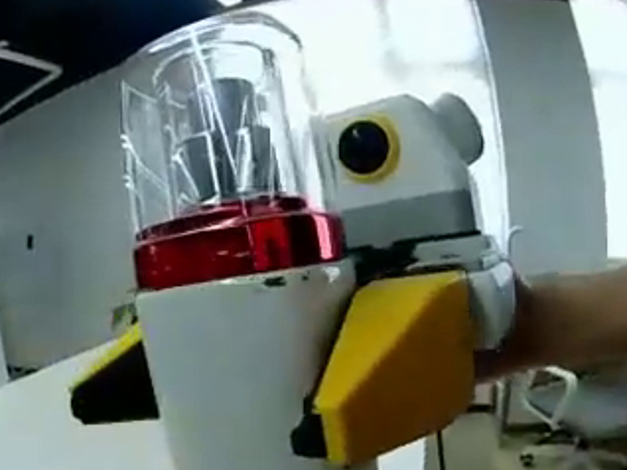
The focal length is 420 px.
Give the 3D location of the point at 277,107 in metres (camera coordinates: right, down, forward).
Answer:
(-0.006, -0.024, 0.075)

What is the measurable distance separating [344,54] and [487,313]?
261.8 centimetres

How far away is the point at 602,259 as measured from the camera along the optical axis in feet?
6.860

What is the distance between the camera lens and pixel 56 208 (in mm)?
2908

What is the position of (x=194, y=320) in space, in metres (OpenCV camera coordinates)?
(-0.019, 0.013, 0.064)

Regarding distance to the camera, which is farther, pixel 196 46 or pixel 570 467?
pixel 570 467

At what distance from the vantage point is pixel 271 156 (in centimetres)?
7.3

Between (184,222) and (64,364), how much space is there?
1421 mm

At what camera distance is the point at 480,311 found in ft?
0.323

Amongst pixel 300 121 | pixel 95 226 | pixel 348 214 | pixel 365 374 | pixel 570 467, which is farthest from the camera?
pixel 95 226

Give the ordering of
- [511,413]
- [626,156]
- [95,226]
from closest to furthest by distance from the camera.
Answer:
[511,413], [626,156], [95,226]

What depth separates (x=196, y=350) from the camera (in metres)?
0.063

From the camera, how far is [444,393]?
7.0cm

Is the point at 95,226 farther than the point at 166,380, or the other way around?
the point at 95,226

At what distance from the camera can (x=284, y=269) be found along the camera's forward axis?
2.67 inches

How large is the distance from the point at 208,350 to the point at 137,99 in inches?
1.93

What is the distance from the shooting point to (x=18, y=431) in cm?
66.3

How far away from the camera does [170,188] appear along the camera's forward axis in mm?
72

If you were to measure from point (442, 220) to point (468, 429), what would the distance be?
2.307 m

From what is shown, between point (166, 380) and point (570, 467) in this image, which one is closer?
point (166, 380)

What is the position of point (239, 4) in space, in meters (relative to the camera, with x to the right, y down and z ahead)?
(-0.468, -1.624, 2.564)

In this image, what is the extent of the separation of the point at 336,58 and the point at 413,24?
53.6cm

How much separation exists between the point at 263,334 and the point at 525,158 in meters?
2.520
